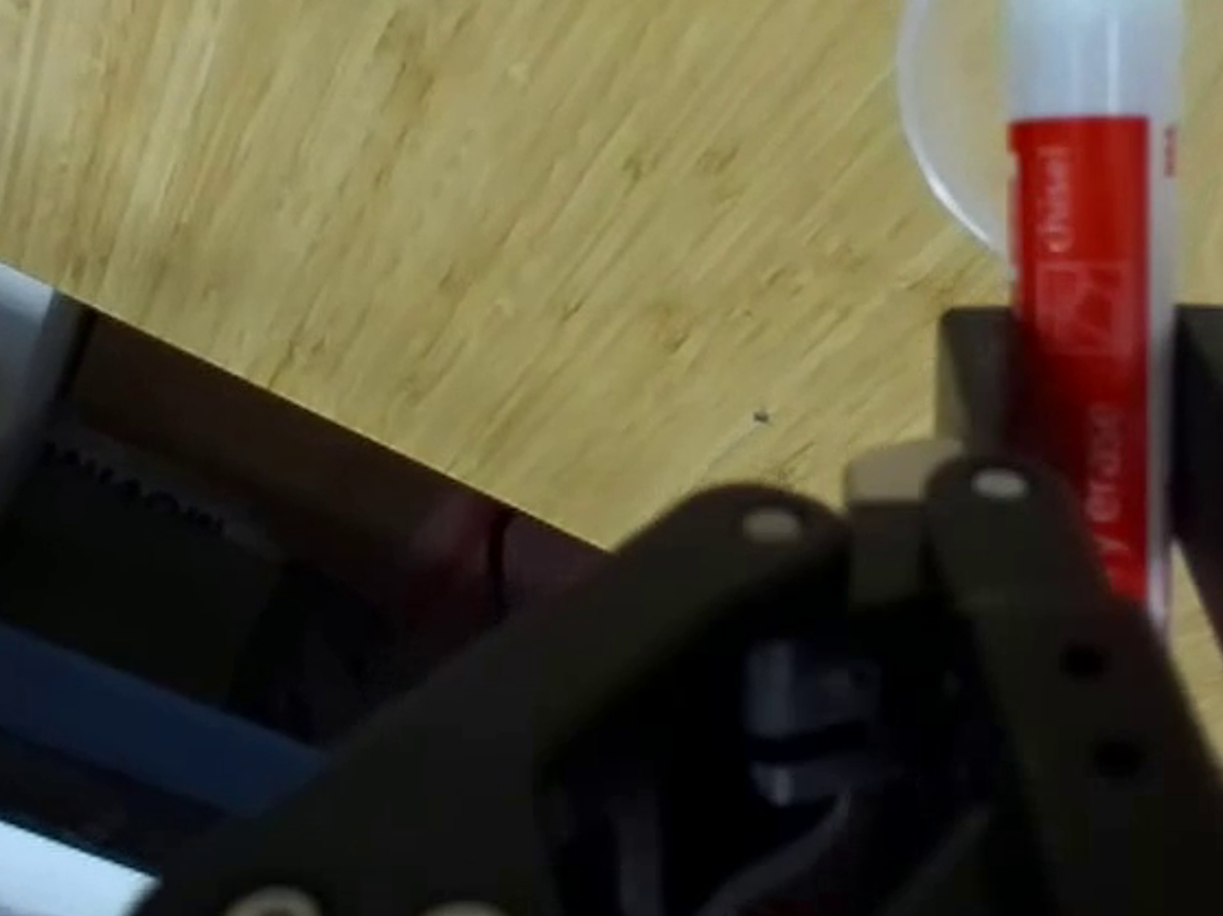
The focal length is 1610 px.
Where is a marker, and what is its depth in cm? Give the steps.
Location: (1090, 283)
Edges: (1015, 285), (1173, 285)
Apparent span = 1173 - 1015 = 158 px
True span ~ 1.6 cm
Distance from the camera = focal length * true span / apparent span = 1610 * 1.6 / 158 = 16.3 cm
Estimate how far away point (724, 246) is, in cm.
45.1
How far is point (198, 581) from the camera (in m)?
1.082
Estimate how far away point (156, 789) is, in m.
0.616
